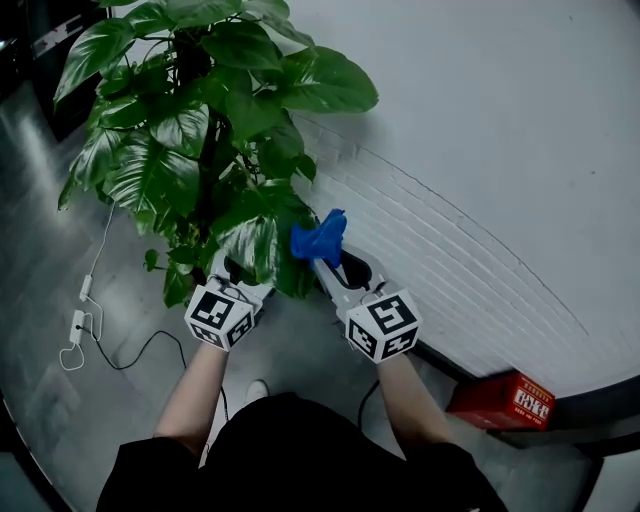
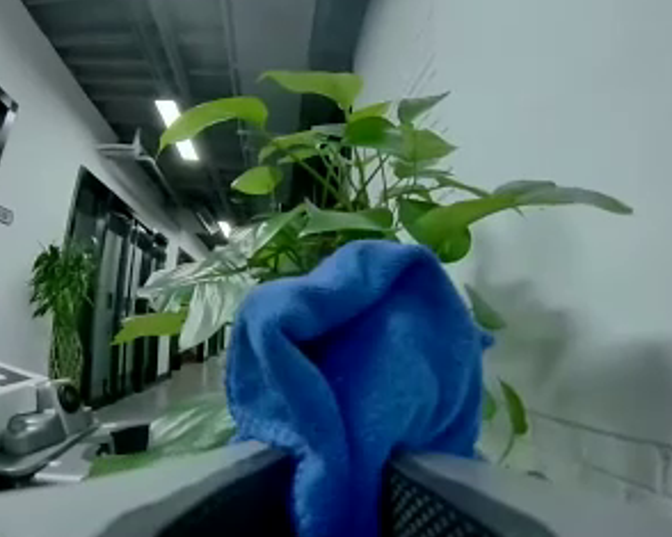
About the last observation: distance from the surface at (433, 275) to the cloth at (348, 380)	0.035 meters
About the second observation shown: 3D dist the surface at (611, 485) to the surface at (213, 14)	3.174 meters
